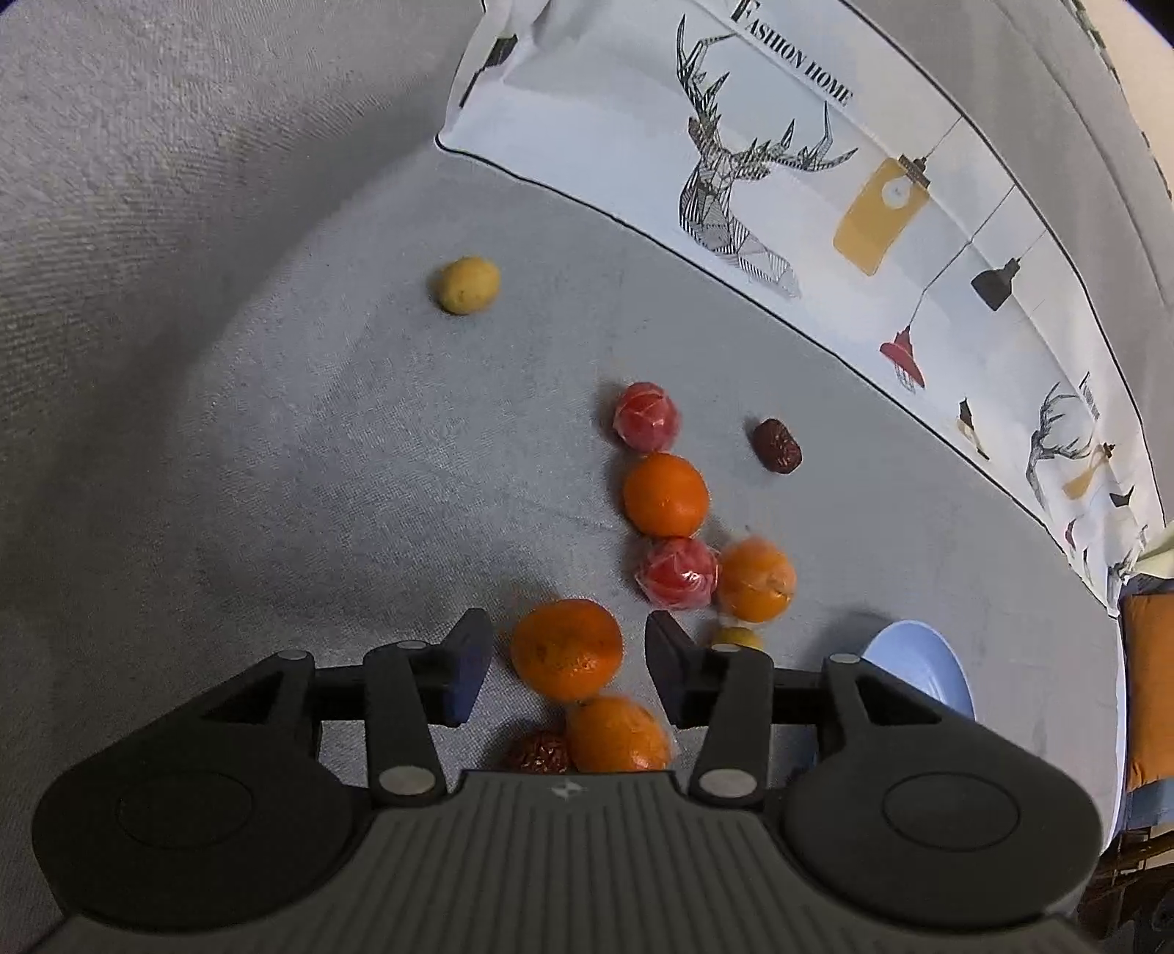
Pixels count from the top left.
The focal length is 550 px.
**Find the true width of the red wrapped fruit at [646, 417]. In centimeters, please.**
Around 3.1 centimeters

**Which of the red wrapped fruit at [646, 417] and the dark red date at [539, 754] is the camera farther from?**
The red wrapped fruit

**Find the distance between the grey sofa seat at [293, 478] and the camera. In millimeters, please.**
Around 178 millimeters

